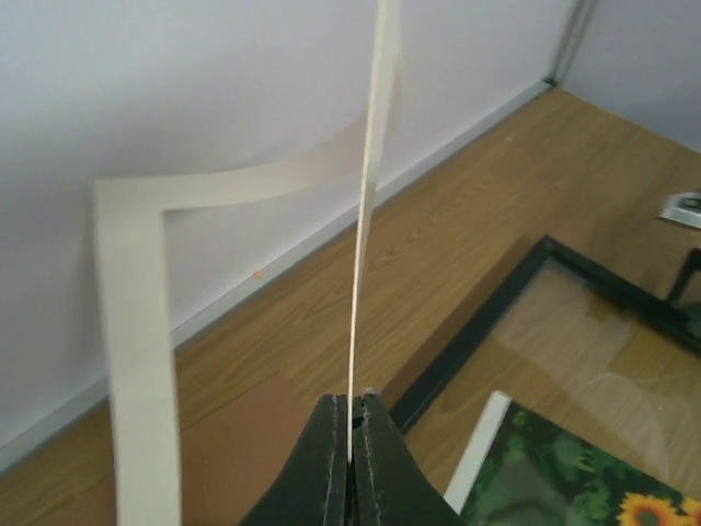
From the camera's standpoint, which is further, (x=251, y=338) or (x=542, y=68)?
(x=542, y=68)

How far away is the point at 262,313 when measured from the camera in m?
0.472

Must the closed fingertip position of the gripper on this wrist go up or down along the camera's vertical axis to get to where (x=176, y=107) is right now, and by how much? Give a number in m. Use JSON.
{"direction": "up", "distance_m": 0.151}

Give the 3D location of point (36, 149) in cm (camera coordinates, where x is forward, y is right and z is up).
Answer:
(26.3, -19.3, 7.3)

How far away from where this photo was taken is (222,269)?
0.457 meters

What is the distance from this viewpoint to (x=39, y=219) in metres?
0.290

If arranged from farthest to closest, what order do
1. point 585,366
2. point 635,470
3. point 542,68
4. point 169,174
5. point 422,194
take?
point 542,68, point 422,194, point 585,366, point 635,470, point 169,174

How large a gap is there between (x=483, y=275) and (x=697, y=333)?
0.710ft

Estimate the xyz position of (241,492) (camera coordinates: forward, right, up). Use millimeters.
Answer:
(365, -92, -192)

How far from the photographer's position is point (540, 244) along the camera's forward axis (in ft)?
1.694

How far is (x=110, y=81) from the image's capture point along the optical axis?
0.270 metres

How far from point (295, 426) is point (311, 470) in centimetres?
35.9

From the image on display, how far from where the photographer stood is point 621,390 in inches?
16.33

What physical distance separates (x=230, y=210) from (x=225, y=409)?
190 millimetres

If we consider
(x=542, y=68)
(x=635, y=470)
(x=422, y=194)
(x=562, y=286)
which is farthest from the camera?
(x=542, y=68)

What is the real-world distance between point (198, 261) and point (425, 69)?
1.095 ft

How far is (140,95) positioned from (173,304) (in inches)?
8.48

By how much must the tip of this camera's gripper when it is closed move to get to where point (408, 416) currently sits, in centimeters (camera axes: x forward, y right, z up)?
(29.7, 5.3, -10.2)

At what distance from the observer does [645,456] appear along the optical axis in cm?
37.8

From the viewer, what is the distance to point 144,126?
0.303 m

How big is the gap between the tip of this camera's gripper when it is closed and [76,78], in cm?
27.3

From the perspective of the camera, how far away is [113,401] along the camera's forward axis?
410 millimetres

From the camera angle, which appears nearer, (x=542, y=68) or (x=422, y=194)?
(x=422, y=194)

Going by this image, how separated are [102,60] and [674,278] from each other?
594 mm

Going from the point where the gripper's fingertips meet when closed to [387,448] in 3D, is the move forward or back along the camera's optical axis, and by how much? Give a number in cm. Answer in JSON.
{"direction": "back", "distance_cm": 2.7}

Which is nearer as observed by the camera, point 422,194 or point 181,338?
point 181,338

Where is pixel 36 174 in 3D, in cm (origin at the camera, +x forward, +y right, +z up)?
(27.2, -20.0, 5.9)
